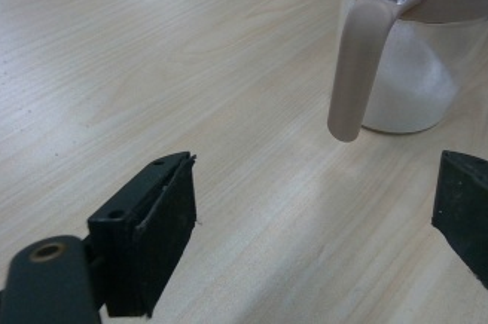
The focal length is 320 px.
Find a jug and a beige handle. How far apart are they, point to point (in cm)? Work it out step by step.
Jug: pixel (415, 27), depth ≈ 14.5 cm
Beige handle: pixel (374, 14), depth ≈ 12.4 cm
Offset in the image plane ≈ 2.5 cm
Depth offset = 14.5 - 12.4 = 2.1 cm
Straight-line distance = √(offset in the image plane² + depth offset²) = √(2.5² + 2.1²) = 3.3 cm
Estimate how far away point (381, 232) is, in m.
0.161
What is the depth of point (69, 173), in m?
0.181
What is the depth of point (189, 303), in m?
0.139
